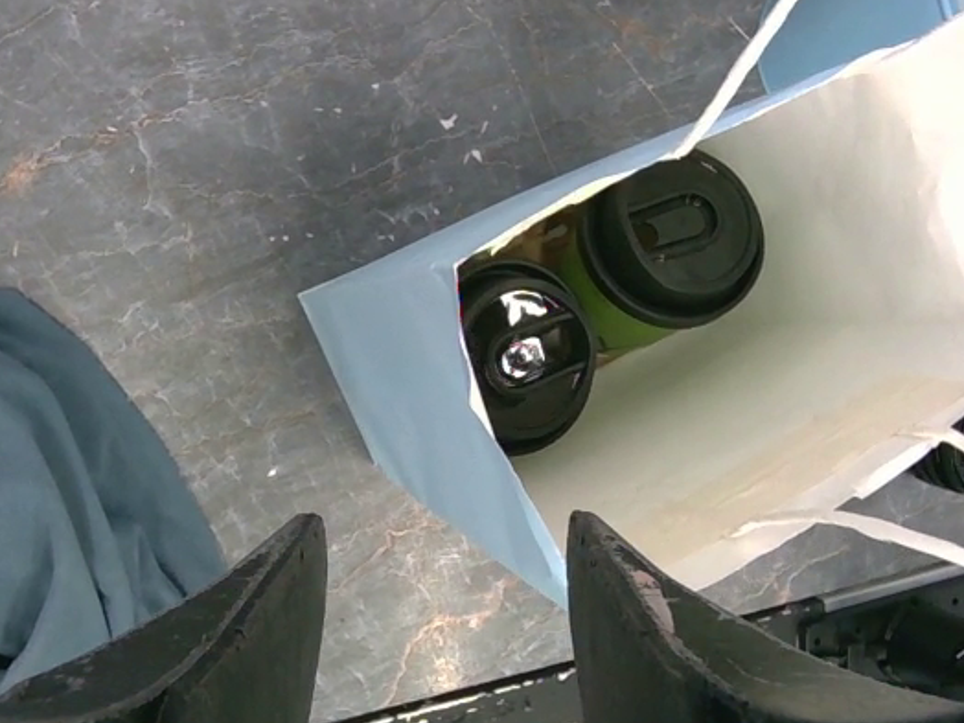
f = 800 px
Is it true that the part of the bag near column 764, row 459 is anywhere but the left half of the image?
(A) yes (B) no
(A) yes
Is a rightward sweep from the image centre the one that risks meeting the bag near column 764, row 459?
(A) yes (B) no
(A) yes
